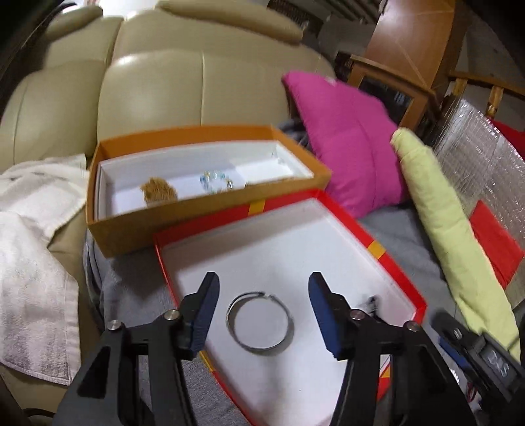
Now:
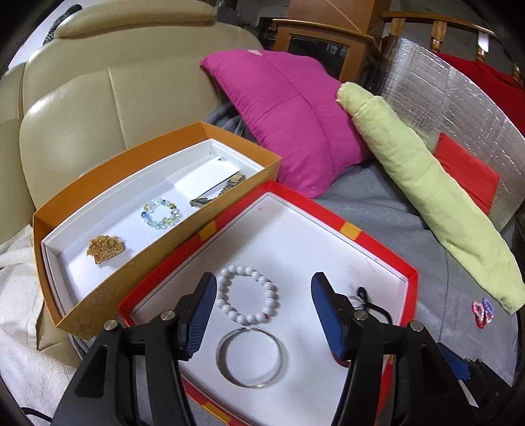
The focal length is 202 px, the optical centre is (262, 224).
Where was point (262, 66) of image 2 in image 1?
[334, 94]
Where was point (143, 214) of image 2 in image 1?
[201, 179]
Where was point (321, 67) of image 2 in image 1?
[385, 110]
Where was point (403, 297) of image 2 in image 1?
hidden
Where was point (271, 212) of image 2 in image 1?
[312, 216]
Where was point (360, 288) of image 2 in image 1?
[371, 298]
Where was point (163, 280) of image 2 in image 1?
[203, 232]
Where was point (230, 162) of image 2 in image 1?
[287, 166]
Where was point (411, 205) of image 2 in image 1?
[434, 255]
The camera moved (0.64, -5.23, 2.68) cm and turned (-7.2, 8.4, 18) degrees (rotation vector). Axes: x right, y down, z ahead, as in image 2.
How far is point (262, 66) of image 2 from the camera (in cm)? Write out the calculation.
Match in image 1: (334, 94)
Lens distortion: too large to triangulate
Depth ≈ 30.8 cm
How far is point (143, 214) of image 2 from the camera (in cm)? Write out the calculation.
Match in image 1: (201, 179)
Lens distortion: too large to triangulate
Depth ≈ 24.3 cm
